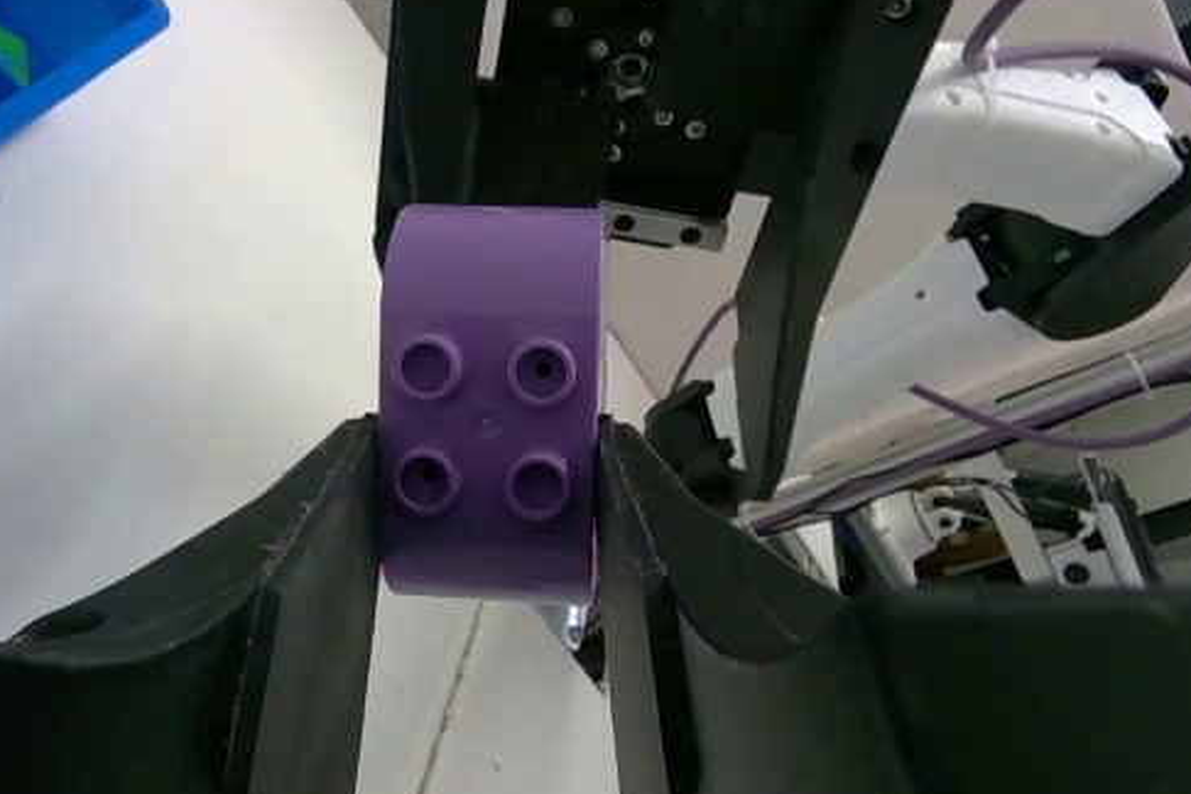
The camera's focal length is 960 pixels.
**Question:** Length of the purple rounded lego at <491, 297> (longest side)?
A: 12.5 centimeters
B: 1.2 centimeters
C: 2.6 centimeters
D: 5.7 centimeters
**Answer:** D

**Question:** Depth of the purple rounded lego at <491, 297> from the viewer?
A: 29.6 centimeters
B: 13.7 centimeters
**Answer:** B

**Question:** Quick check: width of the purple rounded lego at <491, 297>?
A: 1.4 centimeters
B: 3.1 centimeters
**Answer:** B

